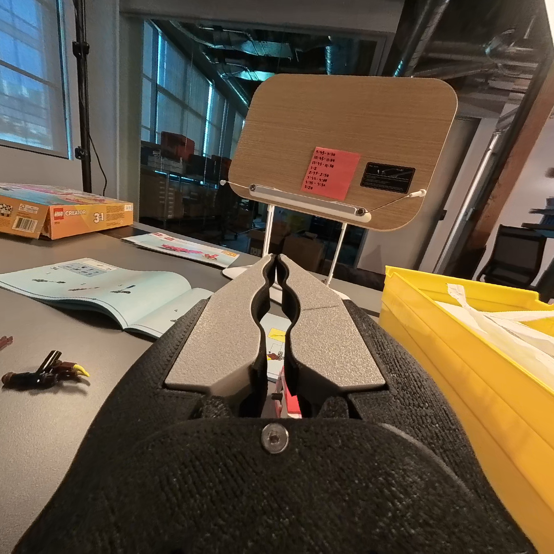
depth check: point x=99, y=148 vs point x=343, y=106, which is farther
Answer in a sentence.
Of point x=99, y=148 and point x=343, y=106, the camera is farther from point x=99, y=148.

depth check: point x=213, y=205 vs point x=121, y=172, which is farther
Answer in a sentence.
Of point x=213, y=205 and point x=121, y=172, the camera is farther from point x=213, y=205.

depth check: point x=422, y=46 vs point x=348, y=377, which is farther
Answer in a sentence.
Of point x=422, y=46 and point x=348, y=377, the camera is farther from point x=422, y=46.

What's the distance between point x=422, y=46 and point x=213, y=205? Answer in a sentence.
In the real scene, point x=422, y=46 and point x=213, y=205 are separated by 3.58 m, point to point.

